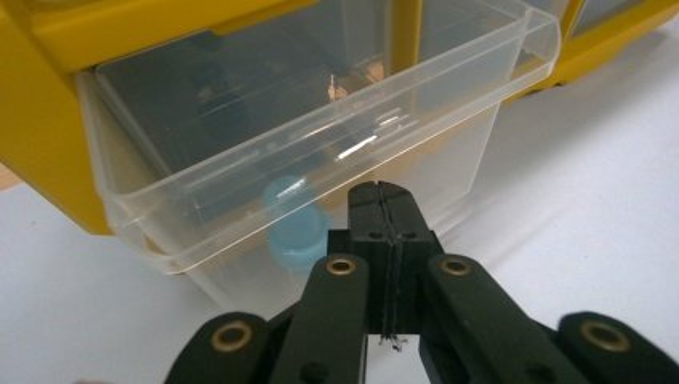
Checking: how far is the point at <172, 317> from my camera right now? Measure in mm. Number only.
=> 159
Distance from camera to the point at <529, 231>: does it exceed 75 mm?
=> Yep.
Which of the two, the point at <23, 263> or the point at <647, 34>, is further from the camera?
=> point at <647, 34>
